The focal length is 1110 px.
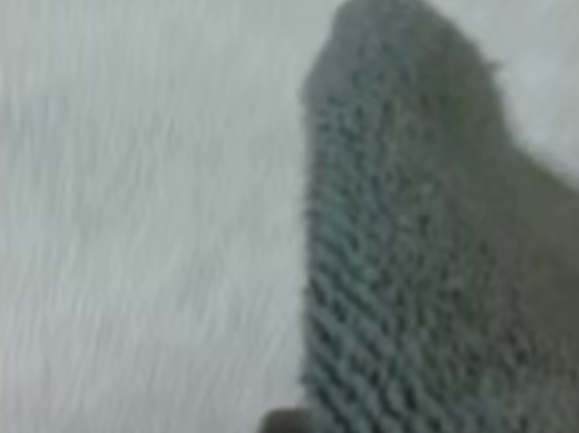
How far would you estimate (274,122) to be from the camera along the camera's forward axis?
0.38 metres

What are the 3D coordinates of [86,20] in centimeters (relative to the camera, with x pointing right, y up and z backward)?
(-7.4, 7.2, -40.7)

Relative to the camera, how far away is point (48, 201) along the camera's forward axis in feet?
1.34

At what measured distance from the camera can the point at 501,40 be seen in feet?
1.14

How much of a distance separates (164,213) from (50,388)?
78mm

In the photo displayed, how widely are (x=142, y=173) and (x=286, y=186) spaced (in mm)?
56

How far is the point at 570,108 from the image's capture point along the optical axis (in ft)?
1.10

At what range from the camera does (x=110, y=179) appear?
1.309ft

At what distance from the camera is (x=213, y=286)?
1.248 feet

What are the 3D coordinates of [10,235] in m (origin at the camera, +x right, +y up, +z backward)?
(-0.104, -0.007, -0.415)

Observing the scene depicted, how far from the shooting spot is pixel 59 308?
1.327 ft

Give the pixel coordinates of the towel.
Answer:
(497,350)

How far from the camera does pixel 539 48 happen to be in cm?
34.1

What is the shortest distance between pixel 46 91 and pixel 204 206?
0.260ft
